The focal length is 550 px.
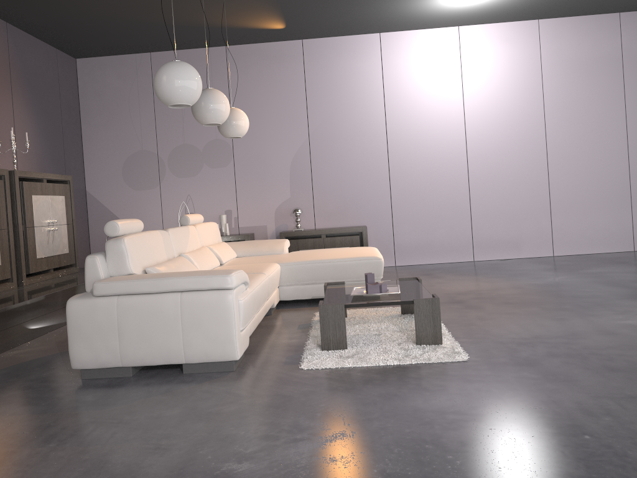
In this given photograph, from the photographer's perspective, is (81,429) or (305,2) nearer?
(81,429)

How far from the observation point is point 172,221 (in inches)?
285

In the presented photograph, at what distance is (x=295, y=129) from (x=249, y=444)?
545cm

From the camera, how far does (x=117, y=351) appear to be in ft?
9.74

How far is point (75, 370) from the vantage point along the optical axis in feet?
10.5

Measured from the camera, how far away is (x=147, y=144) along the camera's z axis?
724 centimetres

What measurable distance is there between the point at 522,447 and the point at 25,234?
4832 mm

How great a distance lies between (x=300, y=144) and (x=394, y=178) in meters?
1.28

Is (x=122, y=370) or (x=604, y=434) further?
(x=122, y=370)

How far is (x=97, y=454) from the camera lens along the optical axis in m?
2.04

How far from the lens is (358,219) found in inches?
280

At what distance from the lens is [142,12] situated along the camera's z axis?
5786 mm

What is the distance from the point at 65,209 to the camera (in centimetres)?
593

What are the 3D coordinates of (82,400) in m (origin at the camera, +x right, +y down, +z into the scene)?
(-1.14, 0.91, 2.66)

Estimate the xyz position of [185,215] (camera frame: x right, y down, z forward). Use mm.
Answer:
(-1182, 35, 4882)

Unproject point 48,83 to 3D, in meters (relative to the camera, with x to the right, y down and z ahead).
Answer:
(-3.21, -1.53, 6.55)

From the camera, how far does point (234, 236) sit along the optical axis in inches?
267

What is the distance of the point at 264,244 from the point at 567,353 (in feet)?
10.4

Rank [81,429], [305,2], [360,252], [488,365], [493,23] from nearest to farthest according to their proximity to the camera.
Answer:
[81,429] → [488,365] → [360,252] → [305,2] → [493,23]

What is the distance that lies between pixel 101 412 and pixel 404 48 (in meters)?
5.84

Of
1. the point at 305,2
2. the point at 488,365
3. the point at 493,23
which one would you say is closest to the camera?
the point at 488,365

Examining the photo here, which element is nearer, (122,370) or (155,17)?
(122,370)

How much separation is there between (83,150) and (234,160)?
2040 mm
